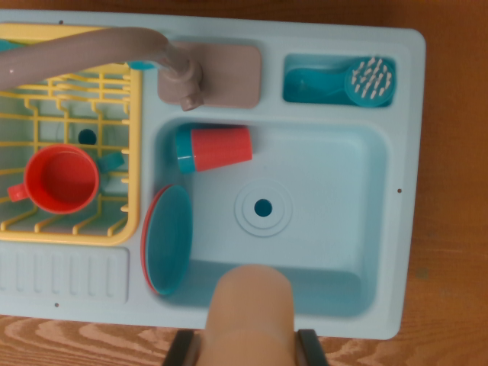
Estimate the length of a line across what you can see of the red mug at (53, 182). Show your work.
Actual span ≈ 5.9 cm
Edges: (46, 211), (65, 144)
Apparent span = √((65 - 46)² + (211 - 144)²) = 70 px
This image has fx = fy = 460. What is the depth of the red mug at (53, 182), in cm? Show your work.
Distance from the camera = focal length × actual span / apparent span = 460 × 5.9 / 70 = 38.8 cm
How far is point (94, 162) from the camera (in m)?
0.402
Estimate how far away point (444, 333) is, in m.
0.521
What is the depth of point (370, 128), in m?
0.397
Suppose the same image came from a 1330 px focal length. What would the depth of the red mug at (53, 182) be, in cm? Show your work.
Distance from the camera = focal length × actual span / apparent span = 1330 × 5.9 / 70 = 112.1 cm
